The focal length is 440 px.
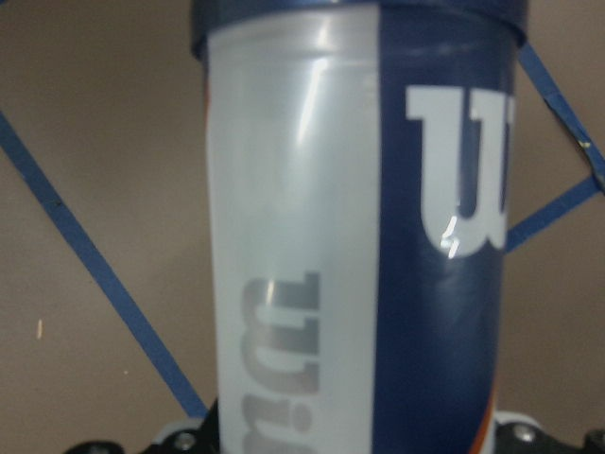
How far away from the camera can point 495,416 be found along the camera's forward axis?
0.11 metres

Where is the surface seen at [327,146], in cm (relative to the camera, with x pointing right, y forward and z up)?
(0.5, 10.0, 1.9)

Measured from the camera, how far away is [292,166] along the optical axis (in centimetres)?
10.2

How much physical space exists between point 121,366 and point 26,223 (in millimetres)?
84

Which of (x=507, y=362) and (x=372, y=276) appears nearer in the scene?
(x=372, y=276)

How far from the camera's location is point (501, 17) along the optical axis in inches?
5.98

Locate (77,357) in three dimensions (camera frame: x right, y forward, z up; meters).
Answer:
(-0.113, 0.218, -0.064)

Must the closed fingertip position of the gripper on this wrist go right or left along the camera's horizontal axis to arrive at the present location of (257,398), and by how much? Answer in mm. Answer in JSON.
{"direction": "left", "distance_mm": 24}

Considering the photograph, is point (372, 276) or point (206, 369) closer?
point (372, 276)

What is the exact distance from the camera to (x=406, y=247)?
0.10m

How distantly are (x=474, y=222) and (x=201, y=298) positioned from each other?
143mm

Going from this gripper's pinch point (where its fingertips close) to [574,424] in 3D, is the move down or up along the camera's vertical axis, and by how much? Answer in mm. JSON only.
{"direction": "down", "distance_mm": 45}

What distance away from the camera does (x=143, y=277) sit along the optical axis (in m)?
0.22

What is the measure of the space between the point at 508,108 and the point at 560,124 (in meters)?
0.08

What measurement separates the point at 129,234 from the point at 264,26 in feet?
0.48

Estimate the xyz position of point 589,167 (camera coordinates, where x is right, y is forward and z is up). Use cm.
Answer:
(14.7, 22.5, 3.1)

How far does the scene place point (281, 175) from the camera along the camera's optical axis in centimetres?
10.3

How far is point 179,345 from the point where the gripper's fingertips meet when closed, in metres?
0.10

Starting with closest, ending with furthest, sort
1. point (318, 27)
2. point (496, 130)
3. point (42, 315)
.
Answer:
point (318, 27)
point (496, 130)
point (42, 315)

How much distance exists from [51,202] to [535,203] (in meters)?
0.24

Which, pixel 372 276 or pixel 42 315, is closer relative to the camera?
pixel 372 276

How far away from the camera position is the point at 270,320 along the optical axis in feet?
0.35

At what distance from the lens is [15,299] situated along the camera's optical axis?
0.22m

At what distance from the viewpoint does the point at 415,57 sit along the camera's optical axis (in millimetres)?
98

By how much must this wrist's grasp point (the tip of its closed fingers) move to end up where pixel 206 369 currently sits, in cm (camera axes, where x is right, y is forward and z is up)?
(-6.1, 6.0, -1.3)

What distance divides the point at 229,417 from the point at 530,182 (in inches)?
7.41

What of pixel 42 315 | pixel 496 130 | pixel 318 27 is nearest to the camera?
pixel 318 27
